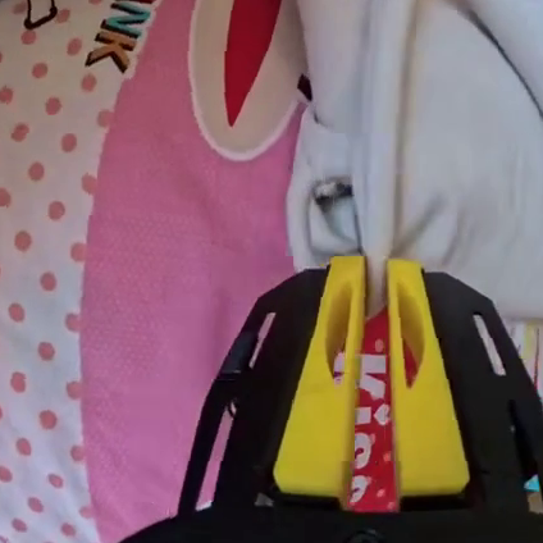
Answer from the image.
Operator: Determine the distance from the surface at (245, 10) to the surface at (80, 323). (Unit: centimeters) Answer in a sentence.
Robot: It's about 19.7 centimetres.
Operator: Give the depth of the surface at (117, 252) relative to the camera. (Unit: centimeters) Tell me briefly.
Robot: 17.9 centimetres or so.
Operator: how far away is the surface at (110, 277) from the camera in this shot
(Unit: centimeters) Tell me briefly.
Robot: About 17.8 centimetres.
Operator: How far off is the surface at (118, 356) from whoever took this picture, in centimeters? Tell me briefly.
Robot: Roughly 18.1 centimetres from the viewpoint.
